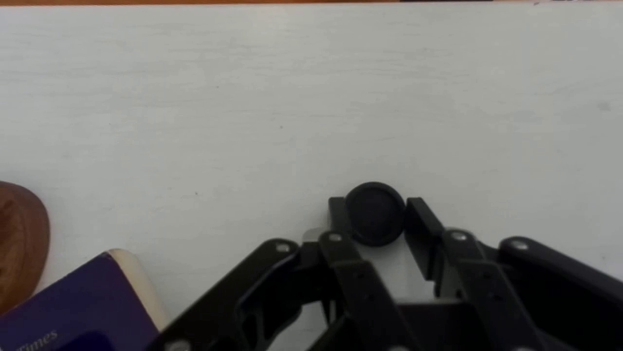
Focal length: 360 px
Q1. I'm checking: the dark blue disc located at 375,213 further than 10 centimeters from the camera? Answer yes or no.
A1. yes

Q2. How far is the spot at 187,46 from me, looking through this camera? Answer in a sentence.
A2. The spot at 187,46 has a depth from the camera of 18.9 centimeters.

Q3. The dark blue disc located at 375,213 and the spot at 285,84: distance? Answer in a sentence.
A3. Between the dark blue disc located at 375,213 and the spot at 285,84, the distance is 8.2 centimeters.

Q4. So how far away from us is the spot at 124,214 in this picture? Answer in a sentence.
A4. The distance from the camera to the spot at 124,214 is 17.2 centimeters.

